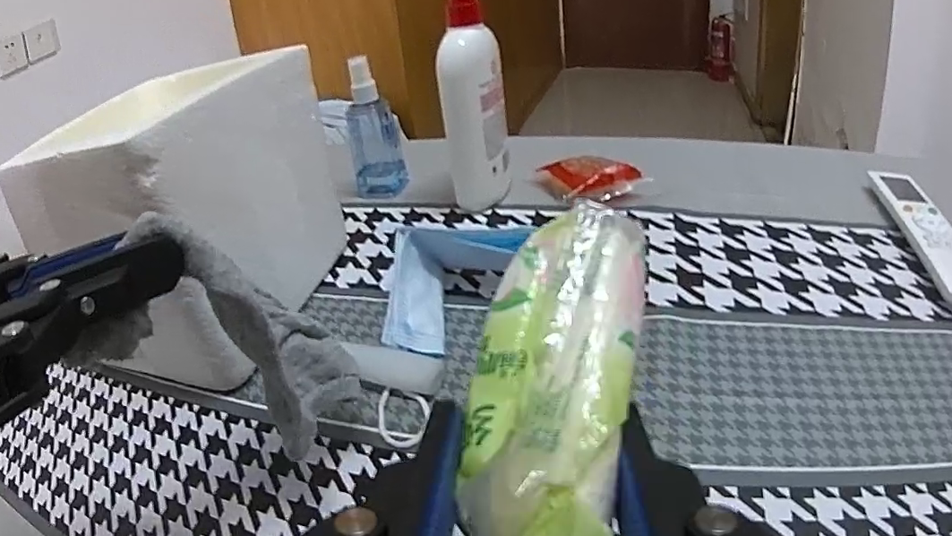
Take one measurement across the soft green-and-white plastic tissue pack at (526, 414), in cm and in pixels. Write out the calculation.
Actual size ≈ 3.3 cm
Endpoints: (465, 412), (627, 418)
Size in the image = sqrt((627 - 465)^2 + (418 - 412)^2) = 162 px
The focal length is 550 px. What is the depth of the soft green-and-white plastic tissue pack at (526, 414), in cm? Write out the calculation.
Depth = focal length * actual size / size in the image = 550 * 3.3 / 162 = 11.2 cm
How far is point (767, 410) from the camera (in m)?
0.25
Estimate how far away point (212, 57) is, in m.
1.36
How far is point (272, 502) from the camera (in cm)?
22.2
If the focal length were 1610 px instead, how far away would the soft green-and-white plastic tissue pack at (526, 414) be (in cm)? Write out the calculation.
Depth = focal length * actual size / size in the image = 1610 * 3.3 / 162 = 32.8 cm
